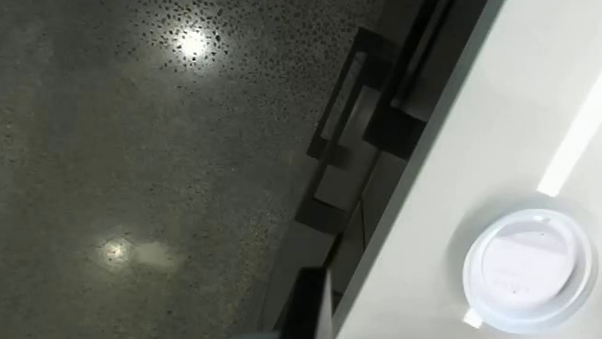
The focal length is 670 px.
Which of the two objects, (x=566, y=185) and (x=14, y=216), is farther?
(x=14, y=216)

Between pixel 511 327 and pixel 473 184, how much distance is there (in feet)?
0.358

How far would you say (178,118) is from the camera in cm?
137.0

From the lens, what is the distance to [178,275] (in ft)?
4.864

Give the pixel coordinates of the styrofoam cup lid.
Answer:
(525, 271)

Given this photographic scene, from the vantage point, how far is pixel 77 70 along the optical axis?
135.4cm

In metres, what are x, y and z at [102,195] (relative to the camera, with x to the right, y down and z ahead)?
(-0.401, 0.056, 1.435)

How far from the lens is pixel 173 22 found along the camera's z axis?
1.310m

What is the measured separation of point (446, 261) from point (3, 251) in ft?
4.171

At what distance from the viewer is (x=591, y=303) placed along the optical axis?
1.495 ft

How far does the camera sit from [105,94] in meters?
1.365

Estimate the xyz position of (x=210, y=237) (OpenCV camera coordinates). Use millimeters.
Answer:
(-187, 145, 1448)

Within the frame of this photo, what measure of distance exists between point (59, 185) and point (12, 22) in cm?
32.3

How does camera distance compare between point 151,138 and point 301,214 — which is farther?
point 151,138

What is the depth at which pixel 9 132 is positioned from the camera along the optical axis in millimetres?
1406

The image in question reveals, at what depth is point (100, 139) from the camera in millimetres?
1396

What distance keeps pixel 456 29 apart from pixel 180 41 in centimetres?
92.8

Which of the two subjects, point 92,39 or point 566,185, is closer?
point 566,185
